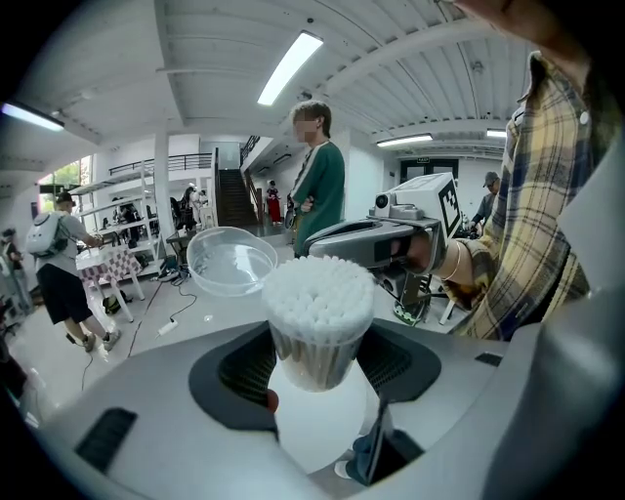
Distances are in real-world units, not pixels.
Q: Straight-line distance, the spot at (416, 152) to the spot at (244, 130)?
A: 4.63 m
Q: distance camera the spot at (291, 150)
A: 4.44 m
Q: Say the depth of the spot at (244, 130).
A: 2.38 m
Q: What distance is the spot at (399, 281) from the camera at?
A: 0.16 m
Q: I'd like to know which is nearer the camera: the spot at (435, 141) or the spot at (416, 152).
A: the spot at (435, 141)
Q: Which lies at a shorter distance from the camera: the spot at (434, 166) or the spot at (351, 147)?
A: the spot at (351, 147)
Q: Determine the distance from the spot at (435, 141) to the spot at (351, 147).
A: 2.16 m
